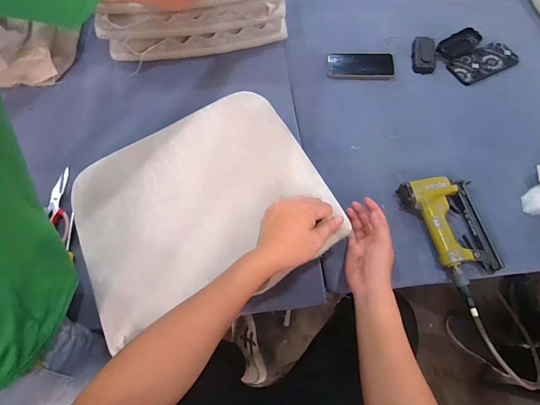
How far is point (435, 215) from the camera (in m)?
0.589
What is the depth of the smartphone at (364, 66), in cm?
79.1
